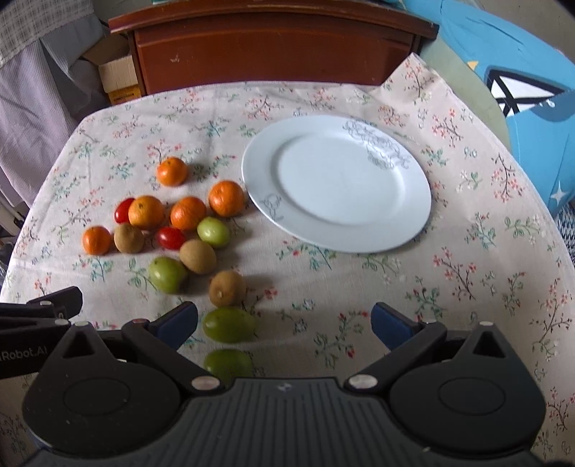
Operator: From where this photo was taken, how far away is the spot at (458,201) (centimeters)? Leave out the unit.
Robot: 27.3
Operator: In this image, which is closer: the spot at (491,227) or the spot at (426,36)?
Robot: spot at (491,227)
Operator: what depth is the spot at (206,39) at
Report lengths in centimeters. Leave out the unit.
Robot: 29.4
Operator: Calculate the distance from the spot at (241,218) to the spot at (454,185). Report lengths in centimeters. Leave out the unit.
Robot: 26.4
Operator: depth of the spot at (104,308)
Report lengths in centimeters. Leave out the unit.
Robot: 18.7
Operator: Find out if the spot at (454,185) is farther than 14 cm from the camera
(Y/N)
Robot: Y.
